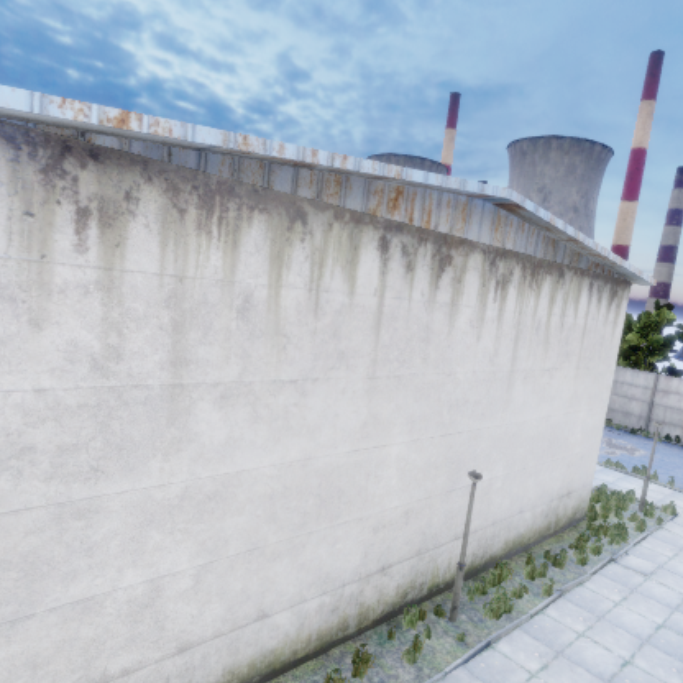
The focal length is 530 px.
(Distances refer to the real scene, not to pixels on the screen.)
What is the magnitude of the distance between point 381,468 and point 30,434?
18.8 ft

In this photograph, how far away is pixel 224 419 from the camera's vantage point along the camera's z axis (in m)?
7.57

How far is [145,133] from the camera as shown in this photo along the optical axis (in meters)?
5.88

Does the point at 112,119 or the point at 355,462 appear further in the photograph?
the point at 355,462

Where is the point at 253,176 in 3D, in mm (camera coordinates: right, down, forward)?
(-1121, -2174, 7305)

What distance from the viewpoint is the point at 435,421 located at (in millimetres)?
10618

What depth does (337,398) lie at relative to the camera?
8.83 metres

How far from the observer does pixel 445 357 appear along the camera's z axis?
1048cm

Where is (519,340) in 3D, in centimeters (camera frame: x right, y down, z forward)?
(428, -1, 1215)

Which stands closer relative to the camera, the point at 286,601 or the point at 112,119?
the point at 112,119

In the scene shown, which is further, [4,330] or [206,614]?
[206,614]

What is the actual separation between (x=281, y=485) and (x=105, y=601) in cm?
275

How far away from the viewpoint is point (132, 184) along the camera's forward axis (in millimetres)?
6400

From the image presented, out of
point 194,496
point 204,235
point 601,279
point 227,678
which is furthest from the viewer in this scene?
point 601,279

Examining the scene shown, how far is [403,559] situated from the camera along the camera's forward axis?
35.0 ft

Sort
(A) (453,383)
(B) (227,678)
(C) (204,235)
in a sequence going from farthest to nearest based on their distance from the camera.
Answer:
(A) (453,383), (B) (227,678), (C) (204,235)

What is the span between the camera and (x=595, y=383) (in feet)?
50.1

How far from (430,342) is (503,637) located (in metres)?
6.38

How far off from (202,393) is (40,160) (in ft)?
10.4

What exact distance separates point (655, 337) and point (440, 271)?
91.8ft

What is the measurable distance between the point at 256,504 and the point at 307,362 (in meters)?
2.34

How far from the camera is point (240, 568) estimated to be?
8135mm

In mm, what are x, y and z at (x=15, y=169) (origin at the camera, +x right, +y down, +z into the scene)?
(-3194, -1683, 5720)
